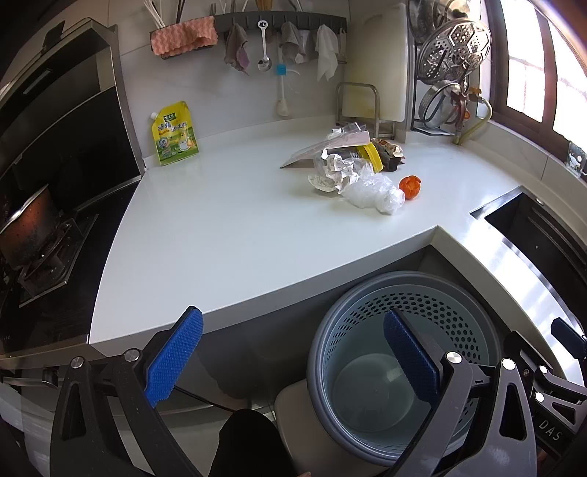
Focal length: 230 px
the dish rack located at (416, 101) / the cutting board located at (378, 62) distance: 15 cm
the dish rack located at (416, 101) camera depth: 48 cm
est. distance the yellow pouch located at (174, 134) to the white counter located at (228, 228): 46 cm
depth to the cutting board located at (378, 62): 44 cm
